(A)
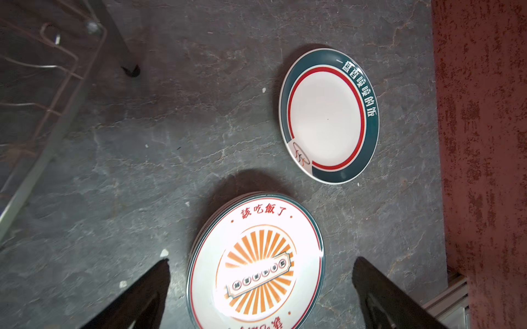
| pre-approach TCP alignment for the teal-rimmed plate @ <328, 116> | Right by 115 mm, up by 14 mm |
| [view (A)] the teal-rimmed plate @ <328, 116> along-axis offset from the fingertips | 246 mm |
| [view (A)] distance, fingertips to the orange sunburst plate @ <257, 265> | 157 mm |
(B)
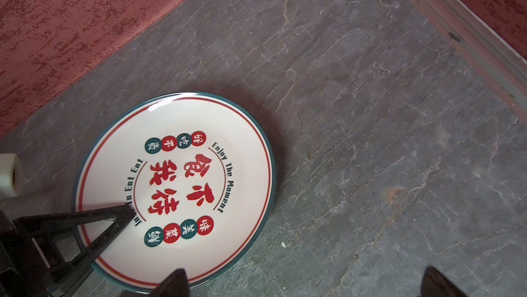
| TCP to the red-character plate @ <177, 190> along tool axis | 179 mm |
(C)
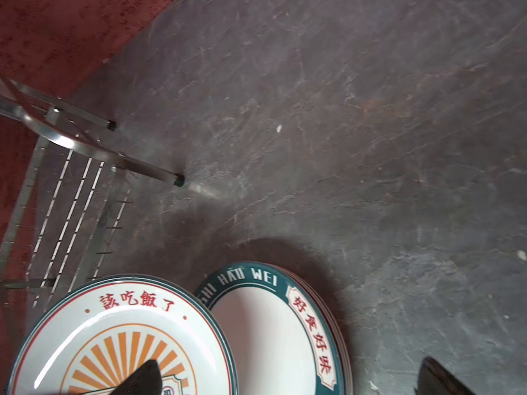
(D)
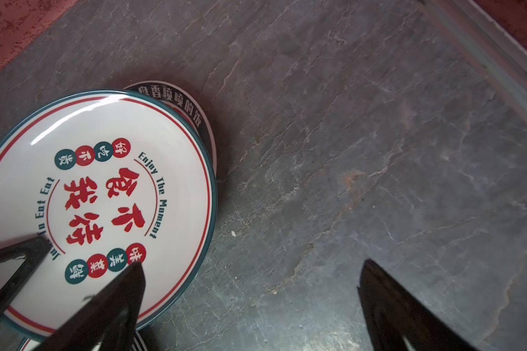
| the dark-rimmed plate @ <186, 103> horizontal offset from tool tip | Left by 67 mm |
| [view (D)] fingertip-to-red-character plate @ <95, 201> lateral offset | Left by 142 mm |
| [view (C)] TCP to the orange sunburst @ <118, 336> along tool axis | 103 mm |
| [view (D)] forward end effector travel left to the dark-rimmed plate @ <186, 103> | 194 mm |
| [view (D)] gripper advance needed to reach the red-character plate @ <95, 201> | 111 mm |
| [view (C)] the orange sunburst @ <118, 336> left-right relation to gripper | Left |
